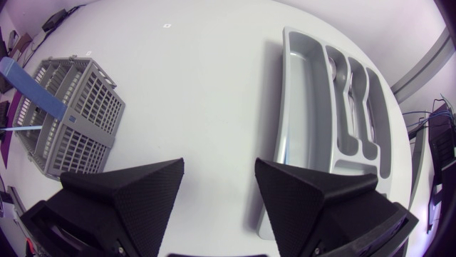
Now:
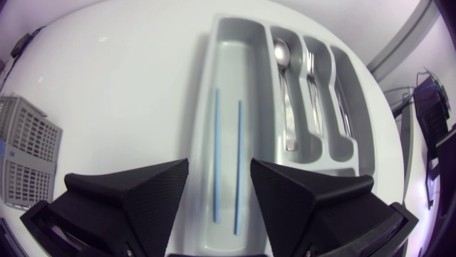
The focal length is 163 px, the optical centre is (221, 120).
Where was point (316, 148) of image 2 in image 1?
[354, 146]
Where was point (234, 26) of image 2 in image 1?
[298, 40]
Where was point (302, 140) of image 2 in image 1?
[343, 139]
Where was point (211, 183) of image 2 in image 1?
hidden
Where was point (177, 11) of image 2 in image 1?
[241, 14]
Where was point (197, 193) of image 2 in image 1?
hidden
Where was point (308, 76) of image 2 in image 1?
[349, 91]
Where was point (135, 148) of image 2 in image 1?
[215, 130]
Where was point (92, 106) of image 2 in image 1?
[165, 86]
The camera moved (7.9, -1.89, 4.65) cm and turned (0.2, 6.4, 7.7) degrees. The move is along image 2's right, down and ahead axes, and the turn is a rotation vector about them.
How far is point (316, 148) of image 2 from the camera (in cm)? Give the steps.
In image 1: (354, 146)
Lens distortion: too large to triangulate
Estimated depth ≈ 17.3 cm
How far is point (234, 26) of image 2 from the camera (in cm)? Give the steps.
In image 1: (298, 40)
Lens distortion: too large to triangulate
Estimated depth ≈ 24.4 cm
